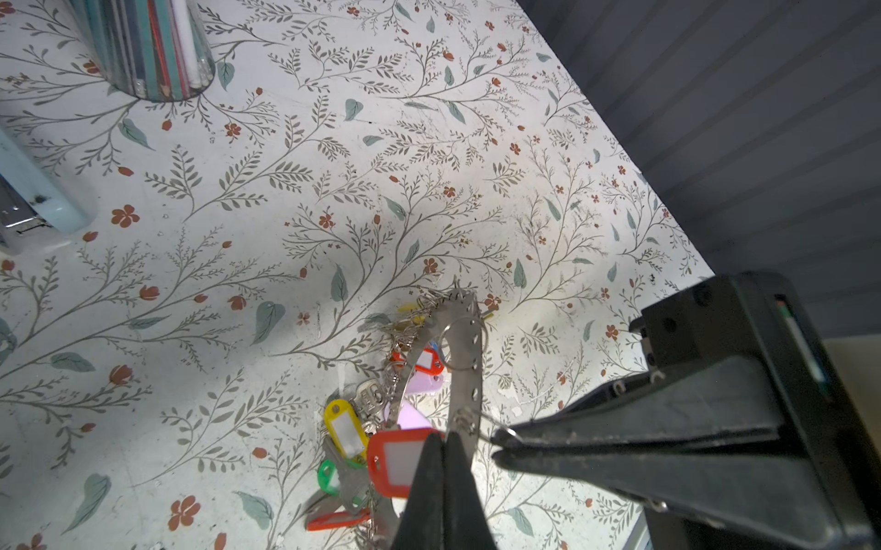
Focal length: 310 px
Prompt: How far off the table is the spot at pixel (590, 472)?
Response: 19.5 centimeters

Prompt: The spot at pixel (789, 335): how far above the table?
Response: 22.3 centimeters

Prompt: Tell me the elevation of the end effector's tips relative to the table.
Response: 17.6 centimeters

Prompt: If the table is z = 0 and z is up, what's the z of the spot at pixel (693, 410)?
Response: 21.1 centimeters

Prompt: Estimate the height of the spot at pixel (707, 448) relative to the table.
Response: 21.0 centimeters

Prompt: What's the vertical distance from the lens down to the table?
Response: 27.6 centimeters

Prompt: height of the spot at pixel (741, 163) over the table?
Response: 8.7 centimeters

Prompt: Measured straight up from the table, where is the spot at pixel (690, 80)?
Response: 9.5 centimeters

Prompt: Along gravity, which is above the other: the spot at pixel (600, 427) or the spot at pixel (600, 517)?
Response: the spot at pixel (600, 427)

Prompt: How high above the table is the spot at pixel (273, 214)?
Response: 0.0 centimeters

